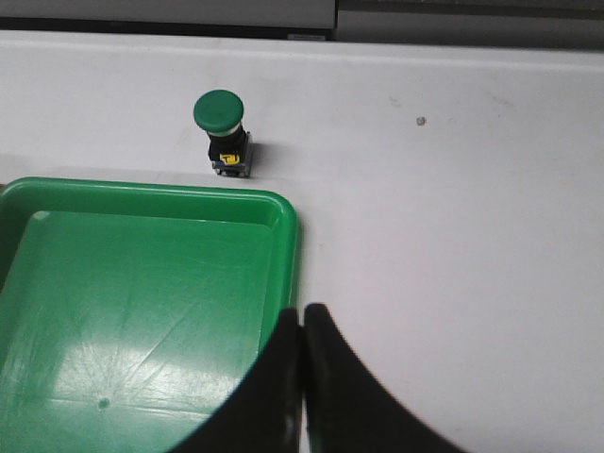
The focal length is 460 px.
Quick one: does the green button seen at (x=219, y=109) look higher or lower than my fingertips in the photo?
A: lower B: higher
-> B
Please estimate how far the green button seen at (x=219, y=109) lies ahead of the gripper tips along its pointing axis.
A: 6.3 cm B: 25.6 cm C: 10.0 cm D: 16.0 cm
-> B
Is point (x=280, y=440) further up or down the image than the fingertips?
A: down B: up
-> A
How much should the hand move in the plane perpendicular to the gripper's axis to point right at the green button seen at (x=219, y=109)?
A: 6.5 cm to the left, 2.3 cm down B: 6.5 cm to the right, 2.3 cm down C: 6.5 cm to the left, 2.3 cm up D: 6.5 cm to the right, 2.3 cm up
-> C
